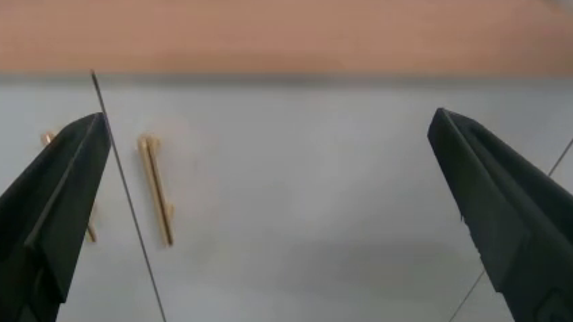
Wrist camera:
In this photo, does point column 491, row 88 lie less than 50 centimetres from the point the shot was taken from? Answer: Yes
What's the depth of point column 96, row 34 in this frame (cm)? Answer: 31.9 centimetres
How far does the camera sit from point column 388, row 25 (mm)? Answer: 342 millimetres
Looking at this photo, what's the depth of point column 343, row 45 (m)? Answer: 0.318 metres
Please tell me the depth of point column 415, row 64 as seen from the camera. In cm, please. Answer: 31.2 centimetres
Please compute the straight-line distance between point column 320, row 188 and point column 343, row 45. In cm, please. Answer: 15.4 centimetres
